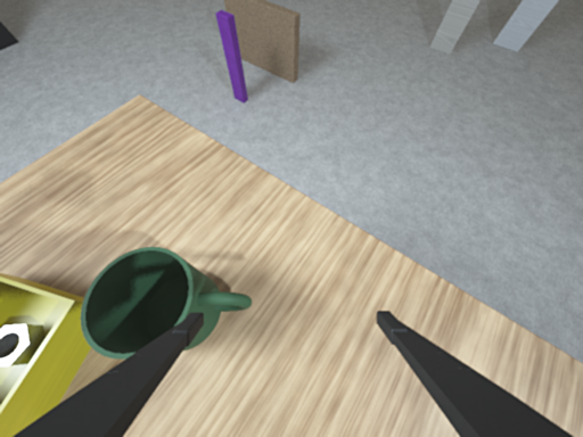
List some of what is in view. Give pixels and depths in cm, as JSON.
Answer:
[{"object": "mug", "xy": [149, 302], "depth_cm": 23.6}, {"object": "nut", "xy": [26, 346], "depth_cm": 20.4}, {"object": "tray", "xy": [49, 360], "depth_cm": 18.5}]

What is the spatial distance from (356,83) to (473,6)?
906mm

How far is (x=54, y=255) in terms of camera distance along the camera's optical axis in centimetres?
26.1

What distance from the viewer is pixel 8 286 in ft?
0.78

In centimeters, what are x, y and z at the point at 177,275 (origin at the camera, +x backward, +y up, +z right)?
(-24.7, -6.1, -12.0)

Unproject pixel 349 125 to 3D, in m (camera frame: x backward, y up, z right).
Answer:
(-1.497, 0.591, 0.366)

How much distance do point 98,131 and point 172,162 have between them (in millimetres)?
134

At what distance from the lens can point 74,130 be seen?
145.4 centimetres

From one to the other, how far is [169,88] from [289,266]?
1893 millimetres

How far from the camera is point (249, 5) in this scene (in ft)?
4.71

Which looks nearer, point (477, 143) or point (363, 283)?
point (363, 283)

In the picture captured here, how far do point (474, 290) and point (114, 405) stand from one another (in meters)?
1.33

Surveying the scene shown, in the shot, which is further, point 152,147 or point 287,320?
point 152,147

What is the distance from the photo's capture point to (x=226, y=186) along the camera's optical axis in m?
0.31

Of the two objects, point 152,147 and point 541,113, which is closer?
point 152,147

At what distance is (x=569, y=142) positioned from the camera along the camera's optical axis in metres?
1.45

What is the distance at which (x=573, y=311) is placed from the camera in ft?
3.31

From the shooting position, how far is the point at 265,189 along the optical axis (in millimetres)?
304
